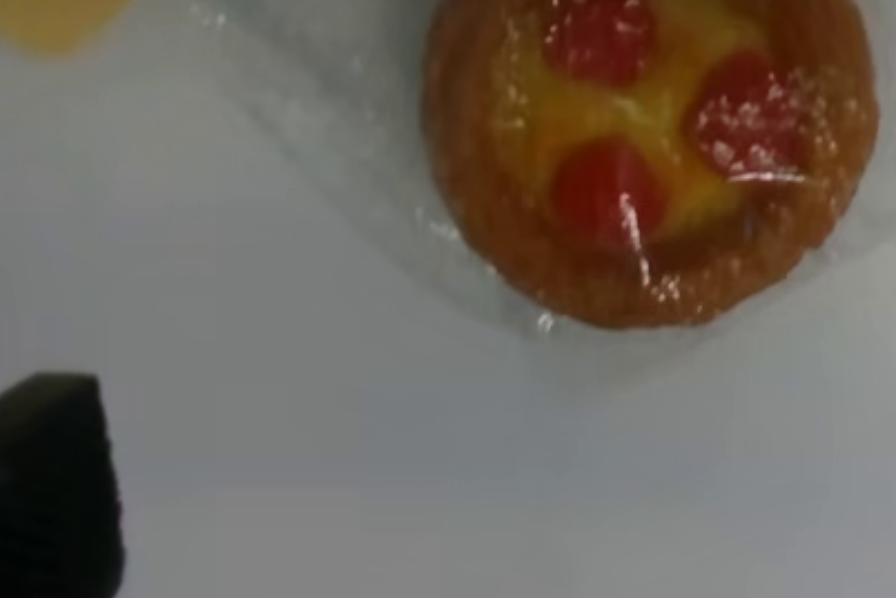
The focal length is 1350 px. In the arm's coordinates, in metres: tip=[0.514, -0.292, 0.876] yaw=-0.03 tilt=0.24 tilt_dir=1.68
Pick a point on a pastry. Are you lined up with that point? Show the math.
Pastry: at (649, 94)
Where the gripper would land: (664, 230)
Error right in the image ≈ -0.003 m
Error up in the image ≈ 0.022 m
Image right, in the arm's axes = (cos(yaw), sin(yaw)) = (cos(-0.03), sin(-0.03)) = (1.000, -0.030)
Image up, in the arm's axes = (-sin(yaw), cos(yaw)) = (0.030, 1.000)
Move = error right × image right + error up × image up = -0.003 × (1.000, -0.030) + 0.022 × (0.030, 1.000) = (-0.002, 0.022) m
Goal = tip + move = (0.514, -0.292) + (-0.002, 0.022) = (0.512, -0.270) m
Length of the move = √((-0.002)² + 0.022²) = 0.022 m
Lined up (within 0.02 m)? 0.022 ≥ 0.02, so no
